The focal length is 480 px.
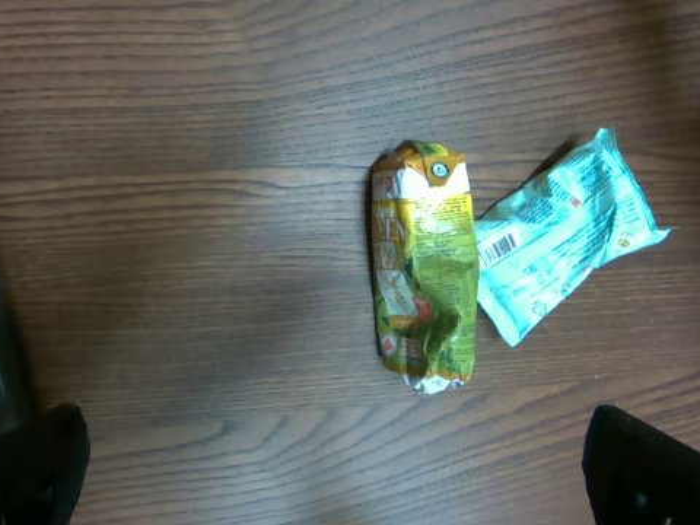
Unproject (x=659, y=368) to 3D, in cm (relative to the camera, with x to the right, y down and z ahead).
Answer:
(22.8, 7.8, 35.6)

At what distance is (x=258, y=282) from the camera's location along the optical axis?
298 mm

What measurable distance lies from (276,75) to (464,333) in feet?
0.615

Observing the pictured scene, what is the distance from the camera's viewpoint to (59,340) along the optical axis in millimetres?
281

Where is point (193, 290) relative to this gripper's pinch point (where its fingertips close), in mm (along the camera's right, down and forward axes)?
(-93, -16, 196)

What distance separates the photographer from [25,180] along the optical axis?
10.49 inches

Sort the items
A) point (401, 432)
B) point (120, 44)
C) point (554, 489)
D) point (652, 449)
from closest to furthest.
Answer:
point (652, 449) → point (120, 44) → point (401, 432) → point (554, 489)

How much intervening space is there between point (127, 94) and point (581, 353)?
34.5 centimetres

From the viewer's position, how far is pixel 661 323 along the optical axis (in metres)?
0.352

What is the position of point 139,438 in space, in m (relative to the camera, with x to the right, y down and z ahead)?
(-0.136, 0.113, 0.297)

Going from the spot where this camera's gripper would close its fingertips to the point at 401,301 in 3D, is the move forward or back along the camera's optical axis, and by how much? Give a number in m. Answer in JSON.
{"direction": "forward", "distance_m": 0.188}

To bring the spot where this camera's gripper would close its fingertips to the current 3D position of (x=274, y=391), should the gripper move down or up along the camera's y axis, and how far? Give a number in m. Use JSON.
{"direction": "down", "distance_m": 0.051}

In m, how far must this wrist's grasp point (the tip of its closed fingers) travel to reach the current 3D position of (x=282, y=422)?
0.232

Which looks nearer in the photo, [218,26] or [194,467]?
[218,26]

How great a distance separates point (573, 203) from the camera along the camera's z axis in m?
0.300

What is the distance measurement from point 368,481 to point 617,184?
9.95 inches

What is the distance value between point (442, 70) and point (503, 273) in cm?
13.4

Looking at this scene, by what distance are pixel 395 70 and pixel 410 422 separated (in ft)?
0.761

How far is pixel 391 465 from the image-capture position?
329mm

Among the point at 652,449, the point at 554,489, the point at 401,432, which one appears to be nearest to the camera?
the point at 652,449

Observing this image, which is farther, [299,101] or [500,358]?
[500,358]

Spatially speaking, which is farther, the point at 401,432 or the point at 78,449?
the point at 401,432

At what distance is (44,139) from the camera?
0.266 meters

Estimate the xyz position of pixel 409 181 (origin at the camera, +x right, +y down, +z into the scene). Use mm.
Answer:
(31, -43, 255)

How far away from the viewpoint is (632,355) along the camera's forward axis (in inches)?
13.81

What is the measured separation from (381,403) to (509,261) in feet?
0.413

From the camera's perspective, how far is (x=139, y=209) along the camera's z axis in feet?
0.917
